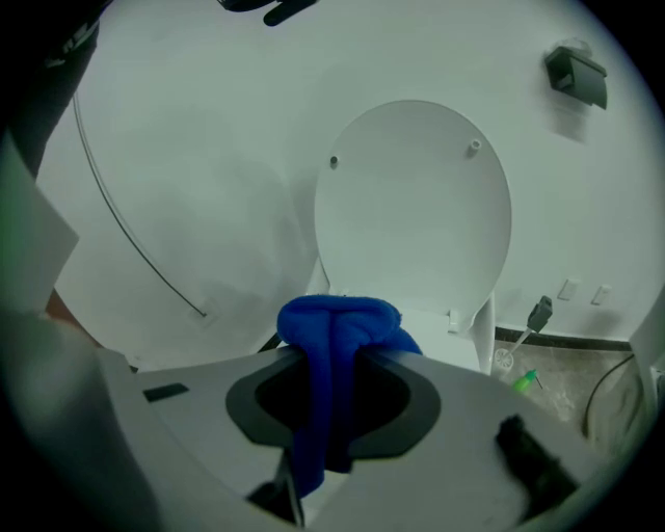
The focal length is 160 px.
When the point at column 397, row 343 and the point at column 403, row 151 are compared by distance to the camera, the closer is the point at column 397, row 343.
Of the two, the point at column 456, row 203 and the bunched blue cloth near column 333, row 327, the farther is the point at column 456, row 203.
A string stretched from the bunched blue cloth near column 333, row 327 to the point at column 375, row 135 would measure 30 centimeters.
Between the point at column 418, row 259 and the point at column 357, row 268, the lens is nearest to the point at column 418, row 259.
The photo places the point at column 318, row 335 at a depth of 9 centimeters.
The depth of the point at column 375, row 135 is 22 centimeters.
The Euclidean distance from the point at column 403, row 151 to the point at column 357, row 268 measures 25 centimeters.
